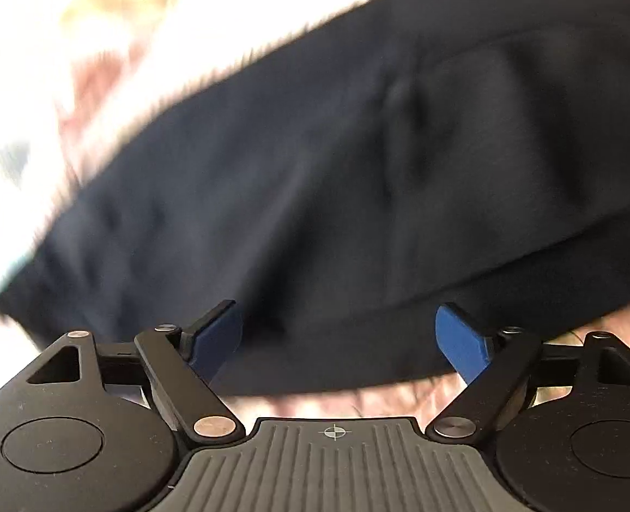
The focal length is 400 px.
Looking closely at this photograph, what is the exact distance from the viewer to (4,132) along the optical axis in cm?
70.5

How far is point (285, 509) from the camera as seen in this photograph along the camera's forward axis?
0.152 ft

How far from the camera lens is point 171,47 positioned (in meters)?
0.670

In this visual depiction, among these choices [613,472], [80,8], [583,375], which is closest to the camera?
[613,472]

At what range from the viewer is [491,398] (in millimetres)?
66

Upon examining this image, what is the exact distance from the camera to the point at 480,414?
6.3 cm

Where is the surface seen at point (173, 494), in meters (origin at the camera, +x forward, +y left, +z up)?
(0.048, 0.020, -0.033)

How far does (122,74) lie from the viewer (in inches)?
27.12

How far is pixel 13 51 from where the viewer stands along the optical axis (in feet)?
2.219

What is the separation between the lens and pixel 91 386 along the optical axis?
0.225ft

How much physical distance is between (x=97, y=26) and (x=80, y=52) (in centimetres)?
6.3

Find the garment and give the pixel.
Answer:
(413, 134)

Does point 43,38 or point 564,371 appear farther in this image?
point 43,38

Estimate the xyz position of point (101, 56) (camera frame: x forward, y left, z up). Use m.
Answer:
(0.675, 0.435, 0.386)

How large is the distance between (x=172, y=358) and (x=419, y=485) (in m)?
0.058

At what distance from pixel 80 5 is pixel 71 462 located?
0.872 metres

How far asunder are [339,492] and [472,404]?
0.099 ft

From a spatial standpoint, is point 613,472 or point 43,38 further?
point 43,38
